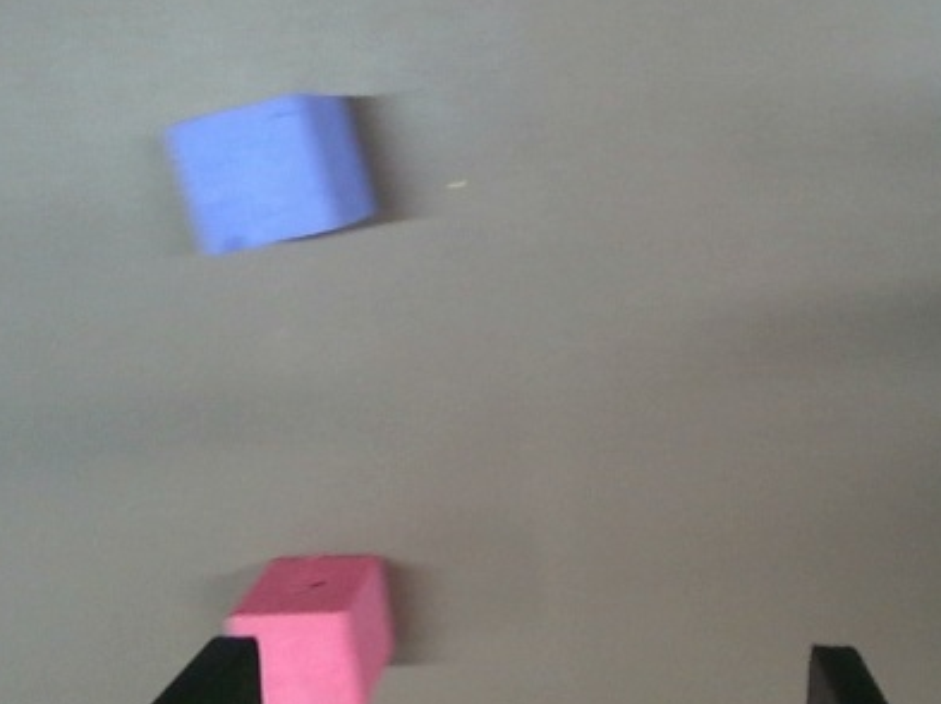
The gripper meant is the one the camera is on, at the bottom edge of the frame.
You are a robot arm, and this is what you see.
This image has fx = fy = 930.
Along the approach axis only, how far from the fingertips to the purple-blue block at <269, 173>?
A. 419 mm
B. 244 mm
B
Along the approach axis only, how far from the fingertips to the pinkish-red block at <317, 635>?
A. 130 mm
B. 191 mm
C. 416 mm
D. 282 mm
D
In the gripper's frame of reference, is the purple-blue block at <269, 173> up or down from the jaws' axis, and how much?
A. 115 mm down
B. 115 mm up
B
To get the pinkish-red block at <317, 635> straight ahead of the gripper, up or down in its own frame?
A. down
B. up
A
